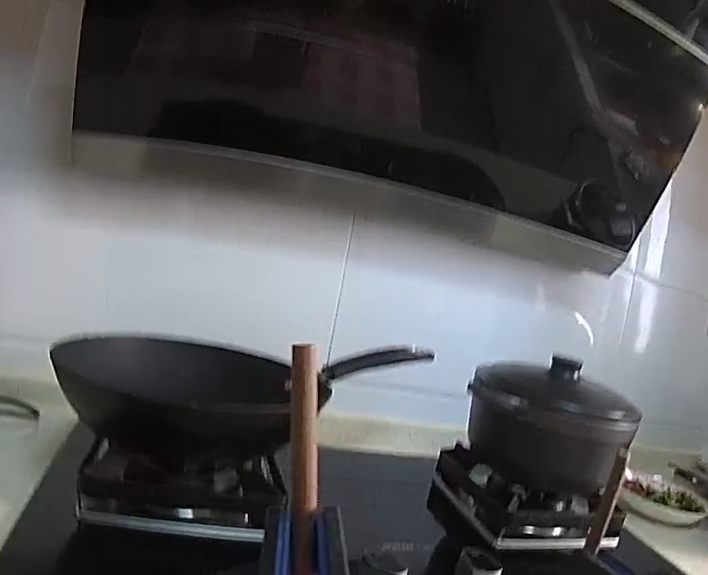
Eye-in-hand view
Please compute the straight-line distance between the surface at column 57, row 534 and the surface at column 574, row 20.
Answer:
~86.8 centimeters
Please compute the straight-line distance between the surface at column 115, row 97 and the surface at column 490, row 392.
Answer:
~60.1 centimeters
Please compute the straight-line distance between the surface at column 380, row 252 and the surface at column 650, row 399.
Answer:
~71.6 centimeters
Figure out whether the surface at column 650, row 399 or the surface at column 57, row 534 is nearer the camera.
Answer:
Pretty sure it's the surface at column 57, row 534.
Seen from the camera, which is farther off, the surface at column 490, row 392 or the surface at column 380, row 252?
Answer:
It would be the surface at column 380, row 252.
Under 40 centimeters from the camera, the surface at column 115, row 97? Yes or no?
Answer:
No
The surface at column 92, row 97 — depth?
Answer:
Roughly 65.3 centimeters from the viewpoint.
Checking: how far is the surface at column 574, row 20 from my camera right now?
Answer:
Approximately 67.4 centimeters.
